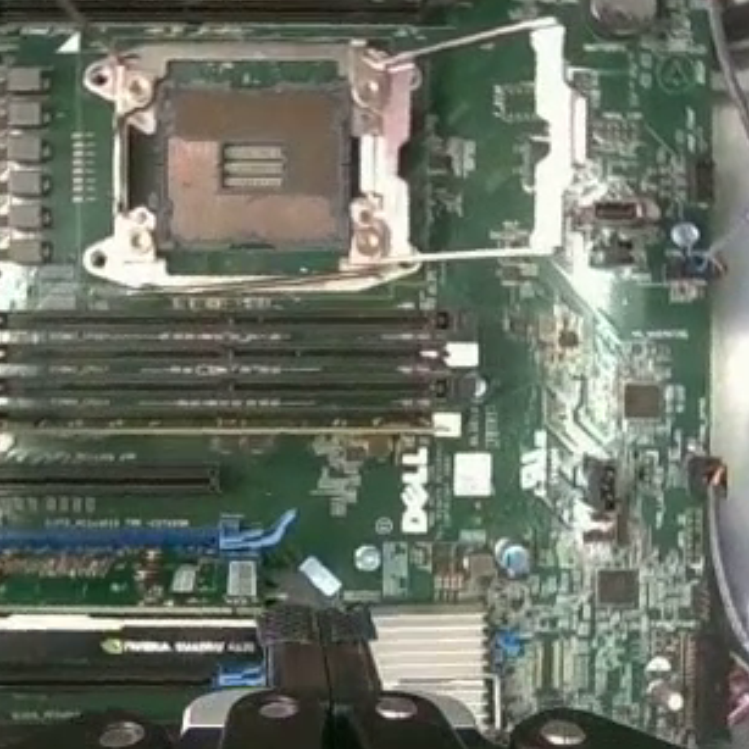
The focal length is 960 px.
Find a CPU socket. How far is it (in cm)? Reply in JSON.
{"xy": [235, 169], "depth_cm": 29.3}
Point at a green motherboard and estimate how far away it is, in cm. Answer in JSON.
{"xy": [208, 298], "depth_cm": 29.5}
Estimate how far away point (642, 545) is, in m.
0.298
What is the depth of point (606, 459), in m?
0.297
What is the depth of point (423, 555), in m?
0.298
